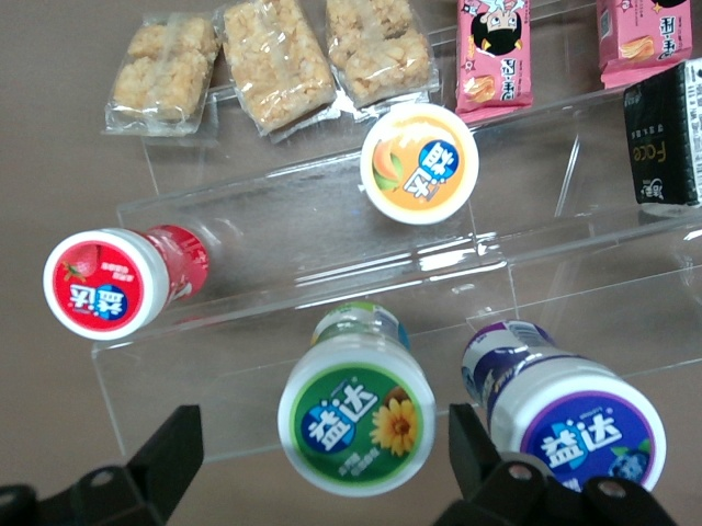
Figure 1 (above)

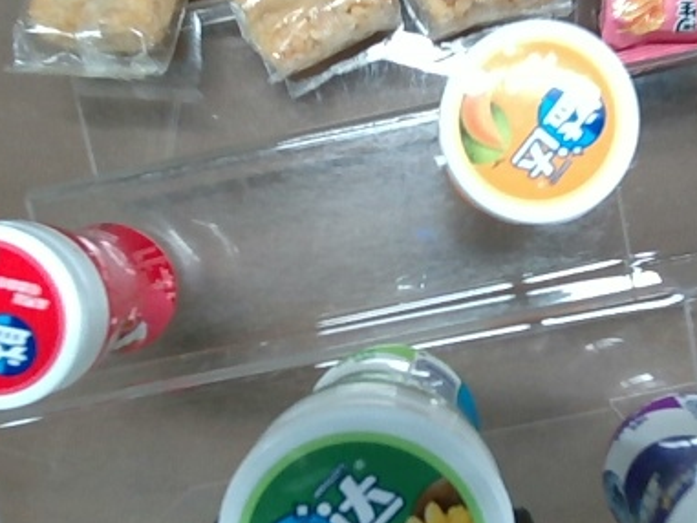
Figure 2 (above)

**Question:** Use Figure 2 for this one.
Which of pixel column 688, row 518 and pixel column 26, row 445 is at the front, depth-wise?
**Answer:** pixel column 688, row 518

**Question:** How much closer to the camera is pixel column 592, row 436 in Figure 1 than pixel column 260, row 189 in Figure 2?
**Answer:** 9.1 in

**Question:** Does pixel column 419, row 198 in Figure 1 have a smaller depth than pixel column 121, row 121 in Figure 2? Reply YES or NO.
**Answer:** YES

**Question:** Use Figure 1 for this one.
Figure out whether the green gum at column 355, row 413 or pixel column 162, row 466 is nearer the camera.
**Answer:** pixel column 162, row 466

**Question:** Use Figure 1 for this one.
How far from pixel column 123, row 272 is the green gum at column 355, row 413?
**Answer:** 5.3 in

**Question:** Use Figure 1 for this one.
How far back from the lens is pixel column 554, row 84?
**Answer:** 13.6 in

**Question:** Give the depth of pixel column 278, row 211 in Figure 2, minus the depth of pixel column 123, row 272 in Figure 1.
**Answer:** 6.7 in

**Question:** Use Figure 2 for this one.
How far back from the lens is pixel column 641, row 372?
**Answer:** 13.7 in

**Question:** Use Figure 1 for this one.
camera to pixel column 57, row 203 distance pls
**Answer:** 14.6 in

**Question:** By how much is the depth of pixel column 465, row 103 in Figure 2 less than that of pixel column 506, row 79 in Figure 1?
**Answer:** 3.8 in

